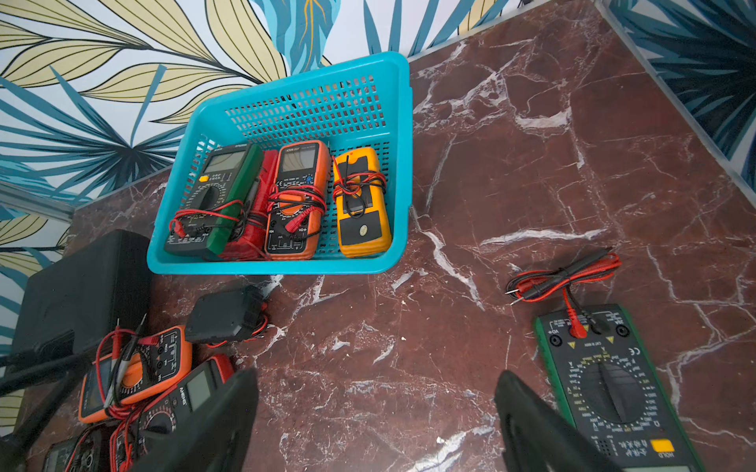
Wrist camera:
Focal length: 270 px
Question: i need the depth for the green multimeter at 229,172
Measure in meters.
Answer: about 0.376 m

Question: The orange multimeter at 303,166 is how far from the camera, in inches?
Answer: about 15.8 in

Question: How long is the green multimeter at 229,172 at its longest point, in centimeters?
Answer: about 16.9 cm

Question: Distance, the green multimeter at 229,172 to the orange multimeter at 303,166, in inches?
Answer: about 4.0 in

